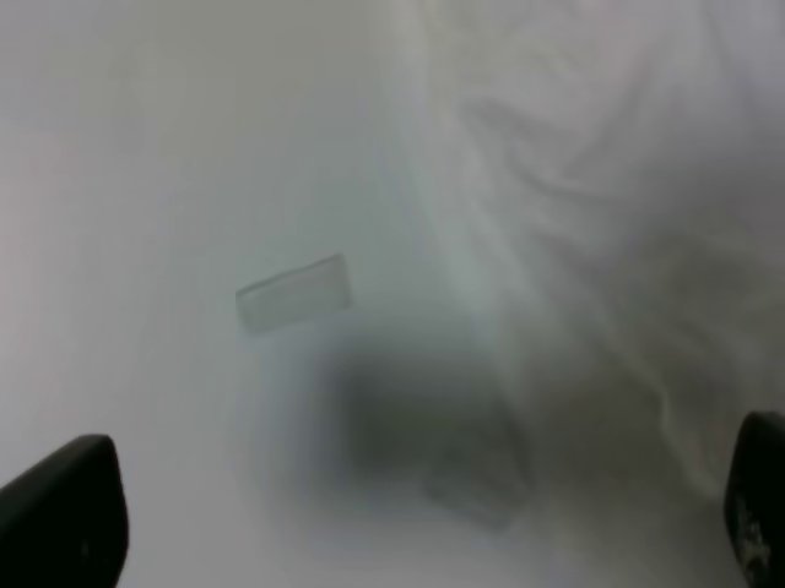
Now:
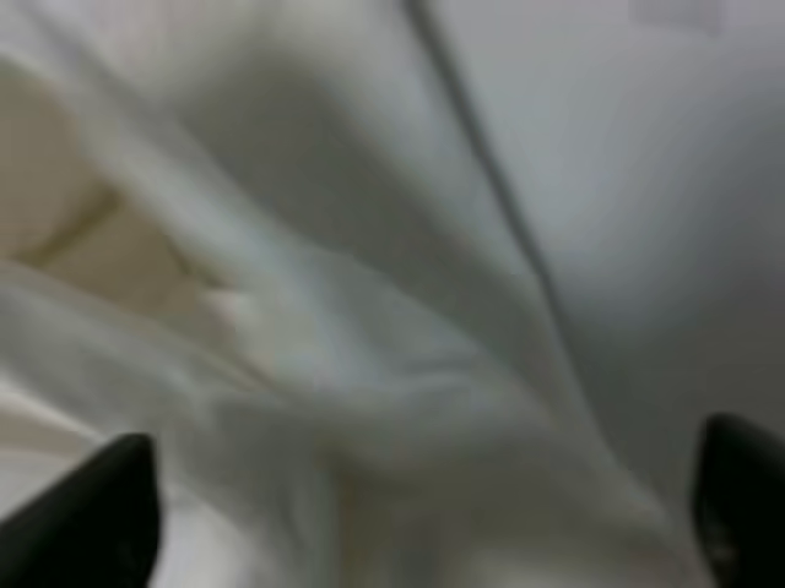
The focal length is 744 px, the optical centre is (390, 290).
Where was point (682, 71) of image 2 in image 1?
out of view
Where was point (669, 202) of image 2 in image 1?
out of view
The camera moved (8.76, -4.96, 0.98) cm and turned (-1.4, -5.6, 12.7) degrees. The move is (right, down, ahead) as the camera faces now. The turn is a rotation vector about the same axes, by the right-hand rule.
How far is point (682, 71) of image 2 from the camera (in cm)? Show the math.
Same point in image 1: out of view, so can't triangulate
Estimated depth ≈ 21.1 cm
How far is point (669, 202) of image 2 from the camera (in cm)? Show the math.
Same point in image 1: out of view, so can't triangulate
Estimated depth ≈ 21.7 cm
